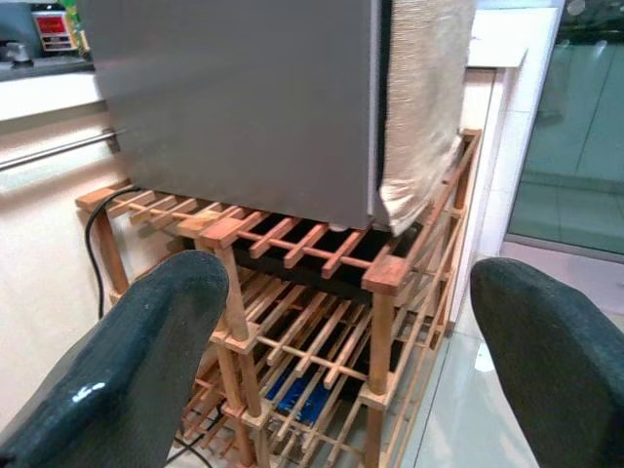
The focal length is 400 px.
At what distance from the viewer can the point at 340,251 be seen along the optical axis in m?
0.433

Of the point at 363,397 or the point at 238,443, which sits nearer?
the point at 363,397

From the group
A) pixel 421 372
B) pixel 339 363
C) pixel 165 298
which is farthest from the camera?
pixel 421 372

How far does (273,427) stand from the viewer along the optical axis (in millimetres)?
718

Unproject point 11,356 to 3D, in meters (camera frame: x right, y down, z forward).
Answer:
(-0.435, 0.173, 0.557)

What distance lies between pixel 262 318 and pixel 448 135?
39.6cm

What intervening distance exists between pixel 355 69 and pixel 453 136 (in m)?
0.295

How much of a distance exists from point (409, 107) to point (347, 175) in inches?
3.70

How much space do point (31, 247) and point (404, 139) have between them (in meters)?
0.520

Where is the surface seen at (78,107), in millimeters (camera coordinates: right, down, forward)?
(-339, -181, 557)

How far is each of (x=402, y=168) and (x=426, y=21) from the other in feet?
0.443

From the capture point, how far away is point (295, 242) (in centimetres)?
49.7

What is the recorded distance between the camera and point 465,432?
2.963 feet

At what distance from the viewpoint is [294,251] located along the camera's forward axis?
436mm

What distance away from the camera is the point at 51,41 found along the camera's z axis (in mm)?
822

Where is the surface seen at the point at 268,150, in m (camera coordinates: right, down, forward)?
(-0.056, -0.097, 0.459)

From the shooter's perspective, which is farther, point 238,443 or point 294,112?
point 238,443

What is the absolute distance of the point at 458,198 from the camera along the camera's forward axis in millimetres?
910

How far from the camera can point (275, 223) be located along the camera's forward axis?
0.518 meters

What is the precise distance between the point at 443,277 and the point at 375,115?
70.1cm

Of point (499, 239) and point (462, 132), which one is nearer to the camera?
point (462, 132)

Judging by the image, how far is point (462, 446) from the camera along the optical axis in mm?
879

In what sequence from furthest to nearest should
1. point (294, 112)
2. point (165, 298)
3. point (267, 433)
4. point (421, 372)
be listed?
point (421, 372) → point (267, 433) → point (294, 112) → point (165, 298)
